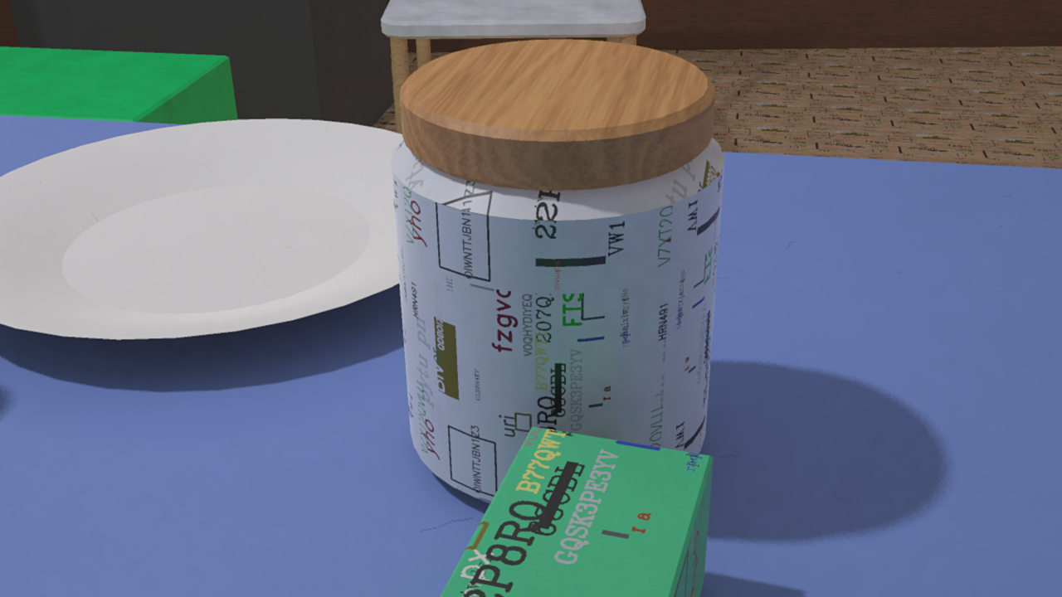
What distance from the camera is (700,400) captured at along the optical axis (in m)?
0.319

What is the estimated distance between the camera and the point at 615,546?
0.243 m

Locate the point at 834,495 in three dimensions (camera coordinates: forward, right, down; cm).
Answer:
(32.1, 8.4, 5.5)

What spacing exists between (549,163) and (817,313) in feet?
0.601

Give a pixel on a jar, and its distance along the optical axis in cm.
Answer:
(555, 250), 27.1 cm

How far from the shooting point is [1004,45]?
3346mm

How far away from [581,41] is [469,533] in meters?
0.141

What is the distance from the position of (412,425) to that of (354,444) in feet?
0.084

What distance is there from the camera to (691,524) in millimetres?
250

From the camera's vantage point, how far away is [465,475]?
311 millimetres

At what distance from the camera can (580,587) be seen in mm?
232

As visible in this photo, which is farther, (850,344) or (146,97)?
(146,97)

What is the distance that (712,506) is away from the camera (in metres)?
0.317

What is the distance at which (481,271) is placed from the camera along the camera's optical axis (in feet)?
0.912

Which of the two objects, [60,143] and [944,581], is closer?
[944,581]

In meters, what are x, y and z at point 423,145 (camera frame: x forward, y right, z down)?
(0.280, -0.026, -0.037)

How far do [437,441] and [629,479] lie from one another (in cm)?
7.0
